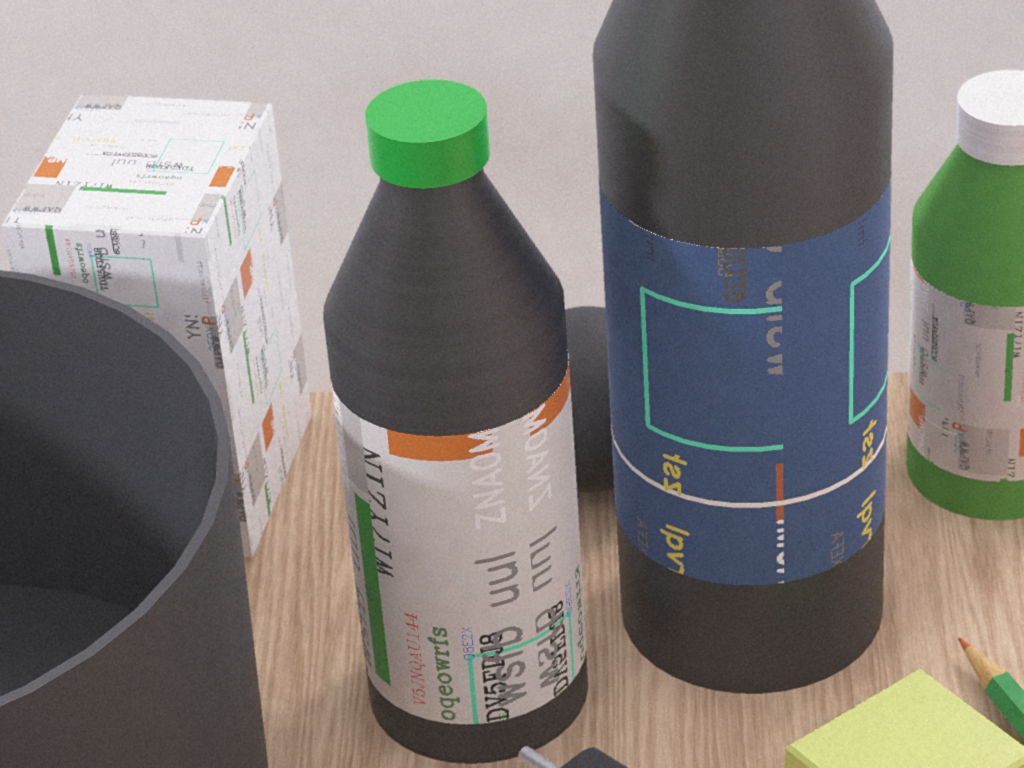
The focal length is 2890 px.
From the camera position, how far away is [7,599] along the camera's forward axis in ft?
2.809

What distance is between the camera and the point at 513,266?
2.360 ft

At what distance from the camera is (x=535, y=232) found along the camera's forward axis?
114.9 cm

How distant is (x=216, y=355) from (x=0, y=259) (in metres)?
0.361

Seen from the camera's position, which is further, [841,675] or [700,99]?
[841,675]

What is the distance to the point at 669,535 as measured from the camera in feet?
2.577

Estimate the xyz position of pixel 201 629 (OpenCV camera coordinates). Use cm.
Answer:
(-7.6, 6.0, 70.4)

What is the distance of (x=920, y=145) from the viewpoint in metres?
1.120

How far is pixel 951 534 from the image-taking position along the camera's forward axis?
0.860m

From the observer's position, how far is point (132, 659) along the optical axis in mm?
678

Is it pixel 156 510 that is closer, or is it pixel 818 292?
pixel 818 292

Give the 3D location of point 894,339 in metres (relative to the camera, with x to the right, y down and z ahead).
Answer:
(0.156, -0.018, 1.175)

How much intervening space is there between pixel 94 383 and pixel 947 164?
9.81 inches

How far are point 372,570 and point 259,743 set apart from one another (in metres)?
0.055

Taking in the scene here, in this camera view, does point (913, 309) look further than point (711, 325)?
Yes

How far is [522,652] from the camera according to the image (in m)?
0.774

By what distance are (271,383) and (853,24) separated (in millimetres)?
249
